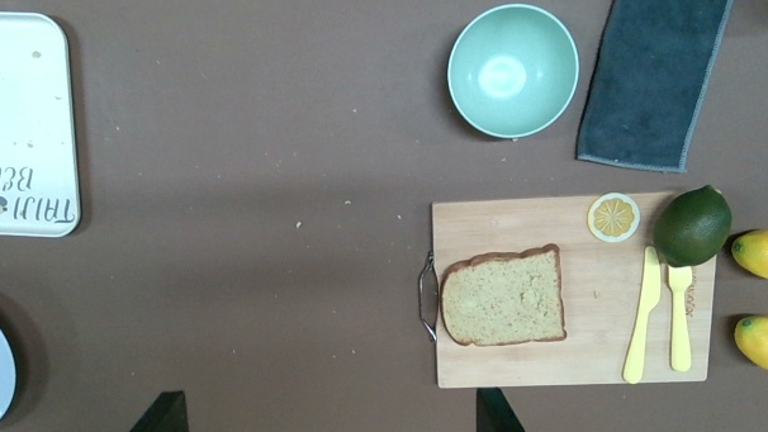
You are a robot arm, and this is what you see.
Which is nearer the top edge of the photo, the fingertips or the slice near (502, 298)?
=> The slice near (502, 298).
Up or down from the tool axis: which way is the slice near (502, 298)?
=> Down.
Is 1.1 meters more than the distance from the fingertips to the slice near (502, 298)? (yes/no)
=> Yes.
